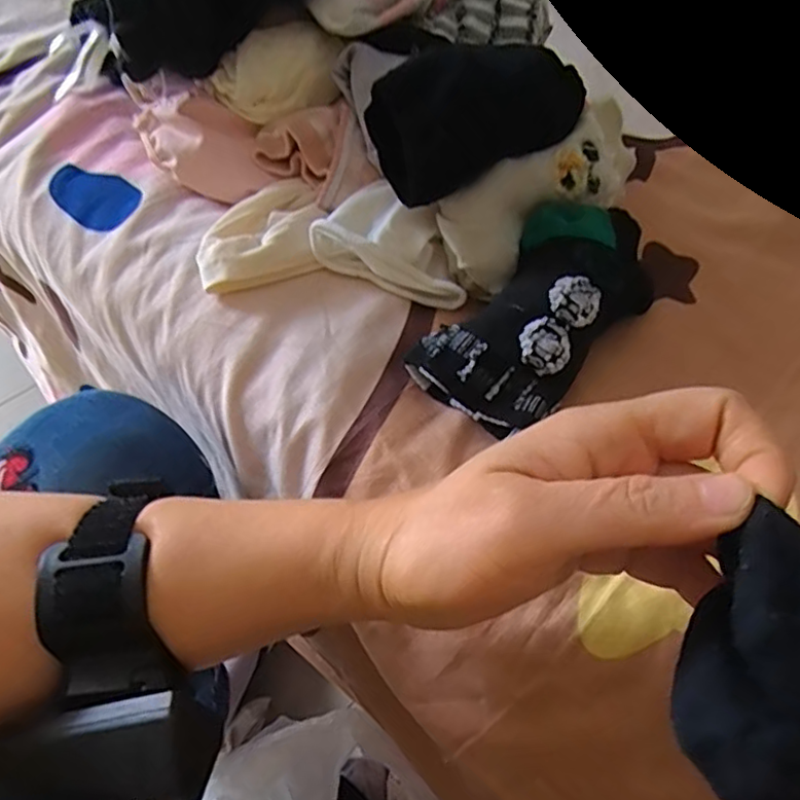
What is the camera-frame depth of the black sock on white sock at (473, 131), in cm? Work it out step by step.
Edge pixels: (380, 167), (577, 73)
Actual span across the line of sight: about 10.5 cm
Apparent span = sqrt((577 - 380)^2 + (167 - 73)^2) = 218 px
Focal length: about 620 px
Distance from the camera = focal length * actual span / apparent span = 620 * 10.5 / 218 = 29.9 cm
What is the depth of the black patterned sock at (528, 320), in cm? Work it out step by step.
Edge pixels: (626, 211), (455, 409)
Actual span across the line of sight: about 12.7 cm
Apparent span = sqrt((626 - 455)^2 + (409 - 211)^2) = 262 px
Distance from the camera = focal length * actual span / apparent span = 620 * 12.7 / 262 = 30.1 cm
